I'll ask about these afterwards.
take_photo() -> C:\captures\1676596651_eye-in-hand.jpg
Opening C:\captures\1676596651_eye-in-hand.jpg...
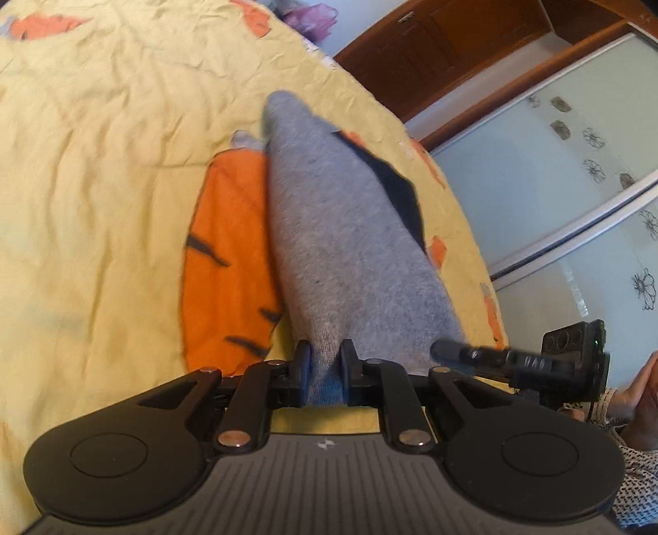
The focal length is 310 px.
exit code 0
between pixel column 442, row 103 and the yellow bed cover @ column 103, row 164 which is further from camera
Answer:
Pixel column 442, row 103 is the farther one.
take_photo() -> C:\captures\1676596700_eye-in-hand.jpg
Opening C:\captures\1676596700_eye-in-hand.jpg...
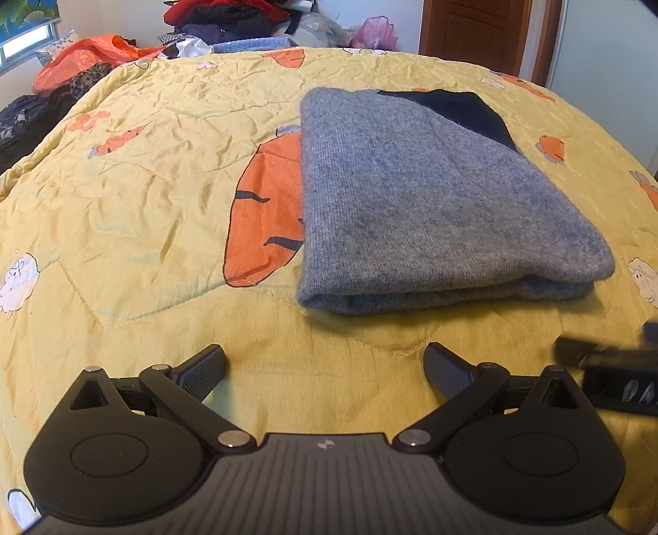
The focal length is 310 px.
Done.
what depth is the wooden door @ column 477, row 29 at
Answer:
Estimated at 159.5 centimetres.
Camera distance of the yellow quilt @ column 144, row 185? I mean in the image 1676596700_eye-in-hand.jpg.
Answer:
The yellow quilt @ column 144, row 185 sits about 24.0 centimetres away.
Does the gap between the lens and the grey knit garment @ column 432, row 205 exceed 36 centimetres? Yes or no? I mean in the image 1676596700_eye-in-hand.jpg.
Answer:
No
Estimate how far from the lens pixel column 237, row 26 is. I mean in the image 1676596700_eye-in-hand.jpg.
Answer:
It's 117.4 centimetres away.
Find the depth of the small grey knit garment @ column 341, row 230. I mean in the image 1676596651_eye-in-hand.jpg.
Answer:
Close to 20.0 centimetres.
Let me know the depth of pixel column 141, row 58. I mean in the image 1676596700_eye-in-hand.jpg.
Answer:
The depth is 65.5 centimetres.
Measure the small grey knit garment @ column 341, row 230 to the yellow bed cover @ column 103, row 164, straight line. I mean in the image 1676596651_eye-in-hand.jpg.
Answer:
15.5 centimetres or so.
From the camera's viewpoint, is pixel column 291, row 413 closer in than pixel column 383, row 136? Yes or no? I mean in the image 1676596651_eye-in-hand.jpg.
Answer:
Yes
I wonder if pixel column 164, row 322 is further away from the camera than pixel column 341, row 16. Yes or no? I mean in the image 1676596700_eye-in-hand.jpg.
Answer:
No
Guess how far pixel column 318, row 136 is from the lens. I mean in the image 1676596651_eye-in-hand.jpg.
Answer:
24.8 centimetres, roughly.
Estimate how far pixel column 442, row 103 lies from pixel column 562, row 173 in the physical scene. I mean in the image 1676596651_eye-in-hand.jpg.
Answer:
Just about 176.9 centimetres.
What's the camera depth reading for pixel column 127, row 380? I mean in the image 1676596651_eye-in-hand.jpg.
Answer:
Close to 10.6 centimetres.
